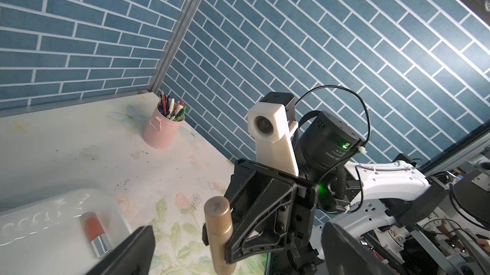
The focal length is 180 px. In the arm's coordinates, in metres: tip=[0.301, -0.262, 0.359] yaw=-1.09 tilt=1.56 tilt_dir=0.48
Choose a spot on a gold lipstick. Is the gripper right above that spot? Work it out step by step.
Gold lipstick: at (218, 231)
Spot straight below the gripper: below the picture
Error right in the picture ≈ 0.009 m
Error up in the picture ≈ 0.022 m
Picture right, in the arm's axes = (cos(yaw), sin(yaw)) = (cos(-1.09), sin(-1.09)) = (0.462, -0.887)
Picture up, in the arm's axes = (-sin(yaw), cos(yaw)) = (0.887, 0.462)
Move = error right × picture right + error up × picture up = 0.009 × (0.462, -0.887) + 0.022 × (0.887, 0.462) = (0.024, 0.002) m
Target = tip + move = (0.301, -0.262) + (0.024, 0.002) = (0.325, -0.260) m
Length of the move = √(0.024² + 0.002²) = 0.024 m
Lined up (within 0.02 m)? 0.024 ≥ 0.02, so no
